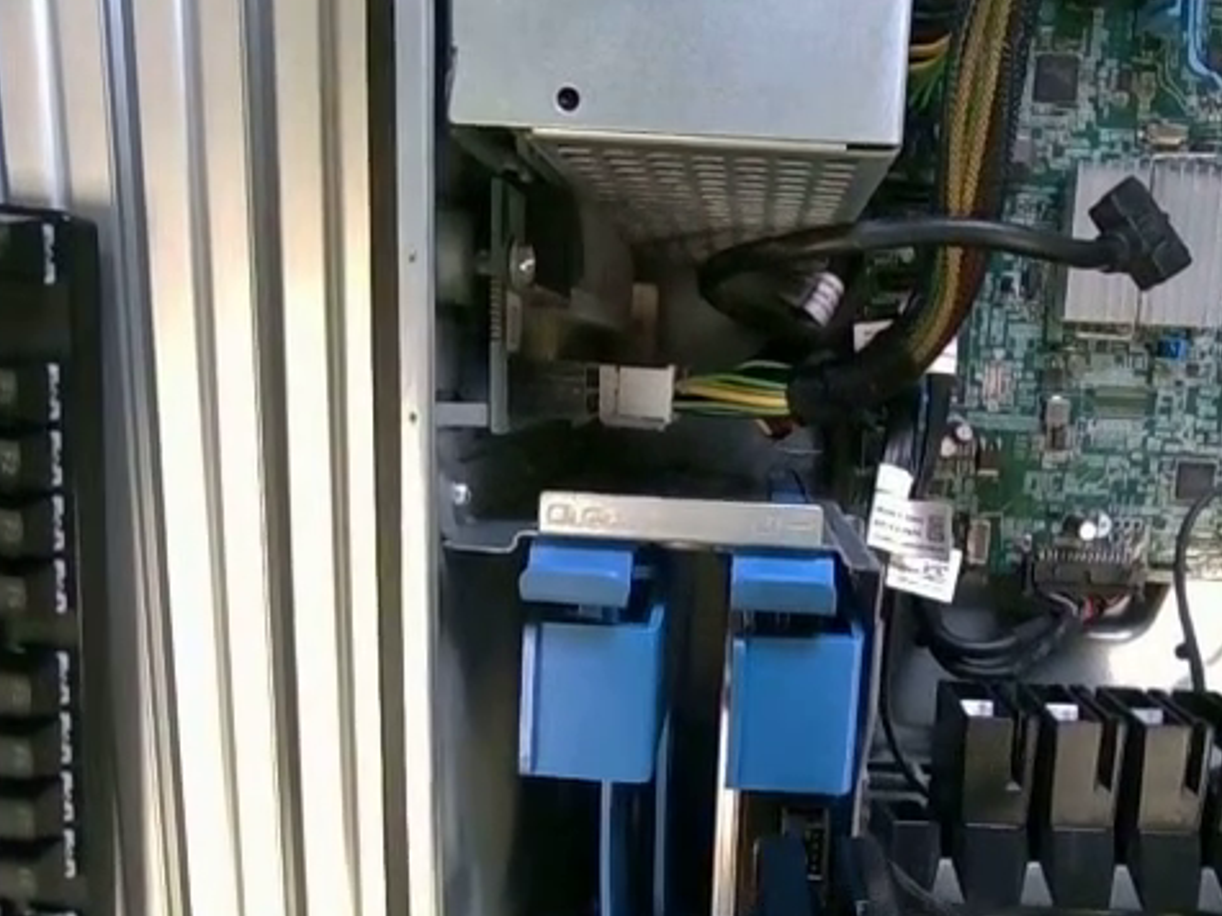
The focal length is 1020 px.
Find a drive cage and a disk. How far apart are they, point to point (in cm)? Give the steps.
Drive cage: pixel (693, 518), depth ≈ 16.0 cm
Disk: pixel (796, 675), depth ≈ 16.5 cm
Offset across the image ≈ 3.0 cm
Depth offset = 16.5 − 16.0 = 0.5 cm
Distance = √(offset across the image² + depth offset²) = √(3.0² + 0.5²) = 3.0 cm
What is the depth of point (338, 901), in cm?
35.7
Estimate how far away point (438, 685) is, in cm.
15.3
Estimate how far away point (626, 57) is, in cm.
13.8
